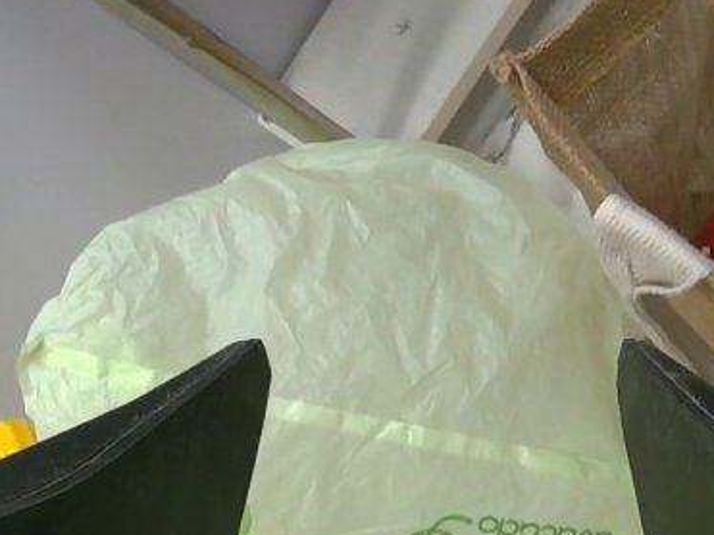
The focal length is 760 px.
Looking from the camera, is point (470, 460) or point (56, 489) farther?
point (470, 460)

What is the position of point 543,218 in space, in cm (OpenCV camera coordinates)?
(10.7, -2.8, 42.1)

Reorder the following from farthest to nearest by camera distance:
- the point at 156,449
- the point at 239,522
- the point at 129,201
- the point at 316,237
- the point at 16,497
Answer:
the point at 129,201, the point at 316,237, the point at 239,522, the point at 156,449, the point at 16,497

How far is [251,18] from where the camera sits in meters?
0.657

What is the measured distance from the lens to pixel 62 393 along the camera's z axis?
1.101 ft

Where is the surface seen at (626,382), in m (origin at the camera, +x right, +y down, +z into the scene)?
(0.050, 0.021, 0.134)

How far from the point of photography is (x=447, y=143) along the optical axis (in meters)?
0.615

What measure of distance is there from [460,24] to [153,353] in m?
0.352

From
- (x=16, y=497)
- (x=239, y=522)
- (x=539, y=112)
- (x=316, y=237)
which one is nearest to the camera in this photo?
(x=16, y=497)

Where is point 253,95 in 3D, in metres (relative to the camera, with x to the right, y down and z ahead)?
(-0.062, -0.106, 0.476)

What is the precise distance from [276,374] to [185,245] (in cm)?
7.6

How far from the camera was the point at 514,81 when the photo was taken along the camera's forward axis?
0.236m

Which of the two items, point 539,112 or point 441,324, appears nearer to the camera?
point 539,112

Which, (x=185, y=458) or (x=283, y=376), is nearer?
(x=185, y=458)

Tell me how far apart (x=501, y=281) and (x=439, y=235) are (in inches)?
1.59

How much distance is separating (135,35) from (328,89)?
15.2 cm

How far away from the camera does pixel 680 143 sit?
315mm

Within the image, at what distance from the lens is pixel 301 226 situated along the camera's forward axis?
14.76 inches

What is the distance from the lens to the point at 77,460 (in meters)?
0.092

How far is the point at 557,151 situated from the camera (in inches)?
8.73

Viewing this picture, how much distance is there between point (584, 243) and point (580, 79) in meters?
0.200

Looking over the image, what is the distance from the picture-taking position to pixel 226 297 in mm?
357

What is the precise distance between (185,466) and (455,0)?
0.528 m
